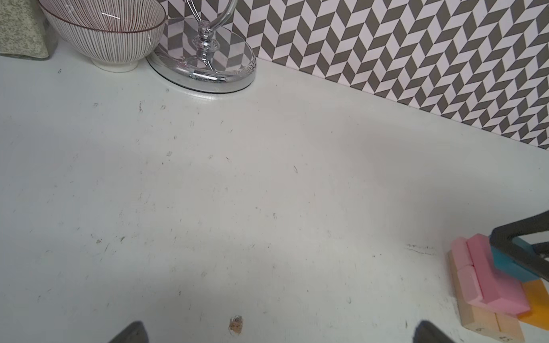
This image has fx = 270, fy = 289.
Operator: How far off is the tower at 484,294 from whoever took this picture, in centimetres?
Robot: About 22.6 cm
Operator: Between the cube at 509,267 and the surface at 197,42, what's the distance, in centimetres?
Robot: About 40.7 cm
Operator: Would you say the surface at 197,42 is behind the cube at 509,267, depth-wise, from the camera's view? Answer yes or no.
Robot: Yes
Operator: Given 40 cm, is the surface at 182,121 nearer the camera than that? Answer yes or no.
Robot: Yes
